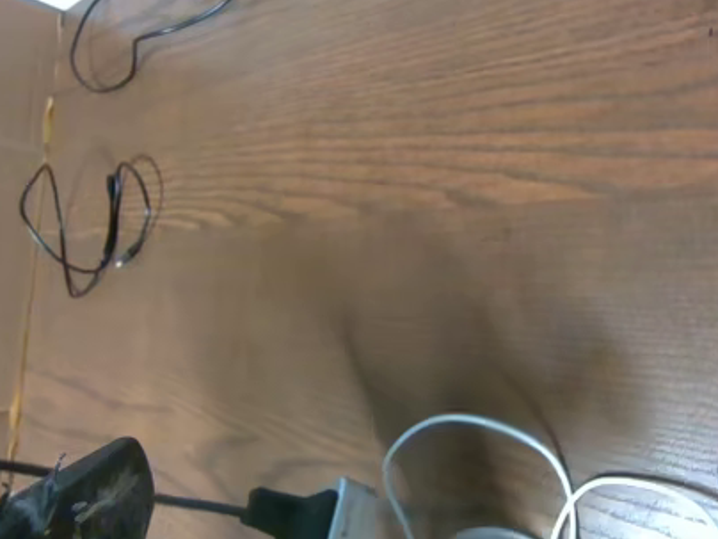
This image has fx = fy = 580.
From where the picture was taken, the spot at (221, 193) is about 0.564 meters away.
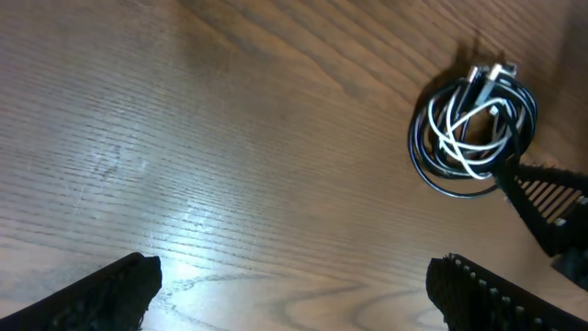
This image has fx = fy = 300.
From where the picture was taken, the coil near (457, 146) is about 0.264 meters away.
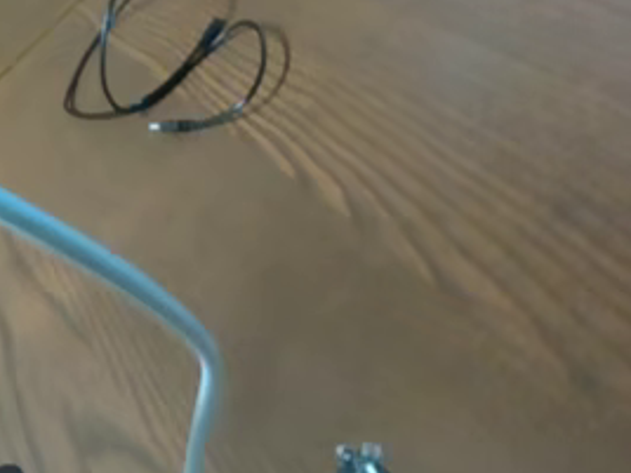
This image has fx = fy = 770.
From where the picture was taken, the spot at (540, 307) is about 0.401 meters away.
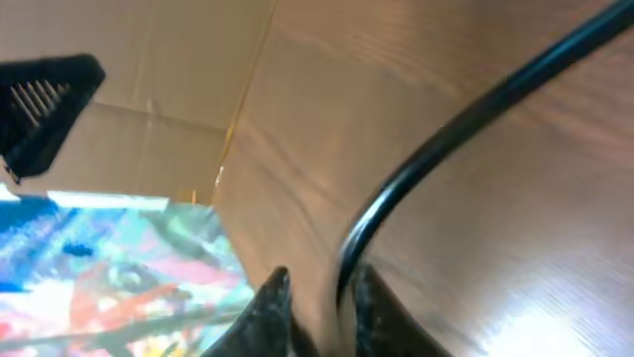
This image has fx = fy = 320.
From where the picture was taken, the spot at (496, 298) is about 0.274 meters away.
